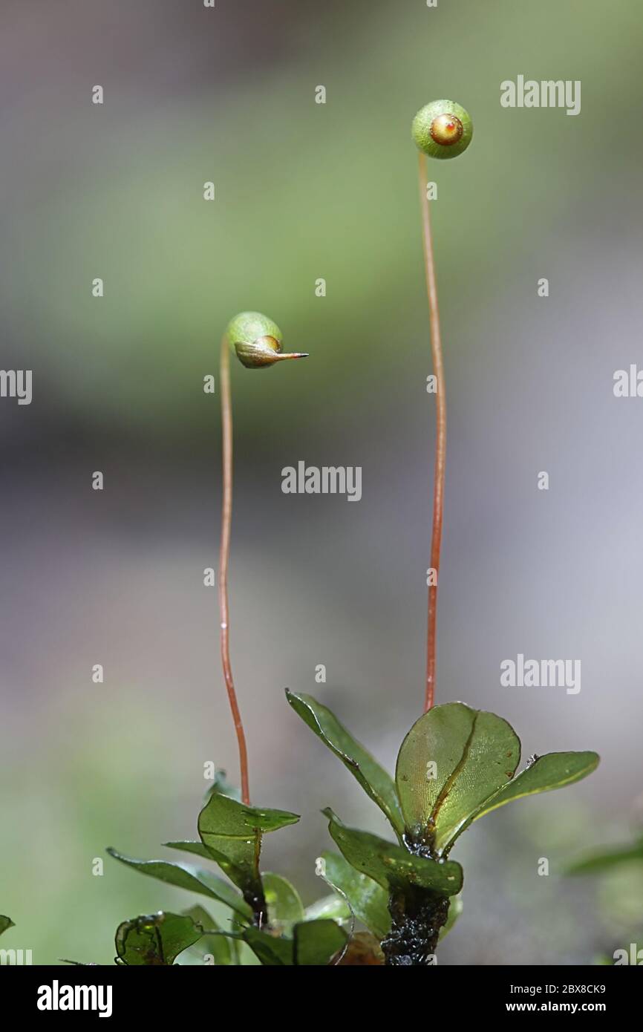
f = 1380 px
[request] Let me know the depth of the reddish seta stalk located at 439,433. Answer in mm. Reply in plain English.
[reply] Maybe 56mm.
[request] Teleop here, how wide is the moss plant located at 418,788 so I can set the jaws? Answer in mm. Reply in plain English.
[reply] Around 13mm across.
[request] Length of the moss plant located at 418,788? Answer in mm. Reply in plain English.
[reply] close to 31mm
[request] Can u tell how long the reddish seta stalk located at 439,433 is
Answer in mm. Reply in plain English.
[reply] I make the reddish seta stalk located at 439,433 about 22mm.
